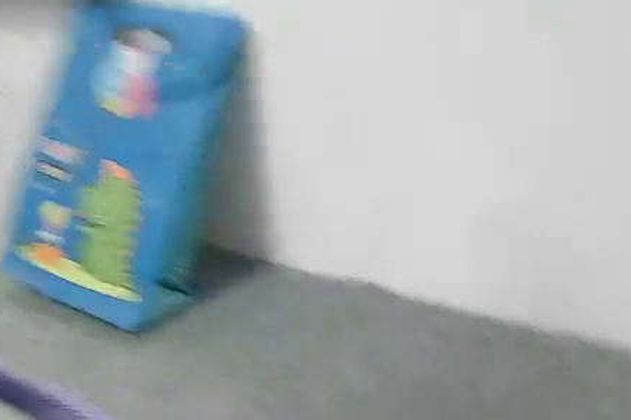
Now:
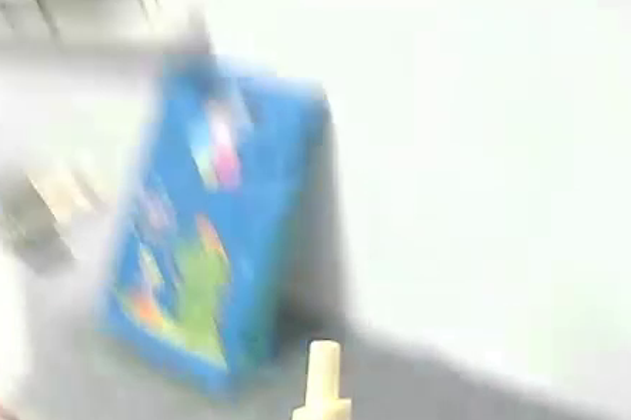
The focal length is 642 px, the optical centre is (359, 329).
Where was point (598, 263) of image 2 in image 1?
[529, 161]
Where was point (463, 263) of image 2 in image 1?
[387, 176]
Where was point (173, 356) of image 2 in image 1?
[76, 300]
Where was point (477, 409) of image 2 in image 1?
[411, 332]
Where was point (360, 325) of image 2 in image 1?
[285, 257]
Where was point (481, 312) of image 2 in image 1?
[411, 230]
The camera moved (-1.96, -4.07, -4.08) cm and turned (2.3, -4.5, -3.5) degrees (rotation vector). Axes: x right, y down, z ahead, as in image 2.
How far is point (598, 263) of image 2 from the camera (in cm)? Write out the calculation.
Match in image 1: (529, 161)
Lens distortion: small
With the camera's turn undone = (529, 161) rotated by (-2.3, 4.5, 3.5) degrees = (592, 197)
Parallax in y = 197 - 263 = -66 px
Pixels from centre = 197 - 329 = -132 px
Depth = (focal length × move down - pixels from centre × move ahead) / parallax = (642 × (-4.07) - (-132) × (-4.08)) / (-66) = (-2612.94 - 538.56) / (-66) = -3151.5 / (-66) = 47.8 cm
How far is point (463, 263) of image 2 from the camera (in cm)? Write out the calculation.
Match in image 1: (387, 176)
Lens distortion: small
With the camera's turn undone = (387, 176) rotated by (-2.3, 4.5, 3.5) degrees = (446, 206)
Parallax in y = 206 - 263 = -57 px
Pixels from centre = 206 - 329 = -123 px
Depth = (focal length × move down - pixels from centre × move ahead) / parallax = (642 × (-4.07) - (-123) × (-4.08)) / (-57) = (-2612.94 - 501.84) / (-57) = -3114.78 / (-57) = 54.6 cm
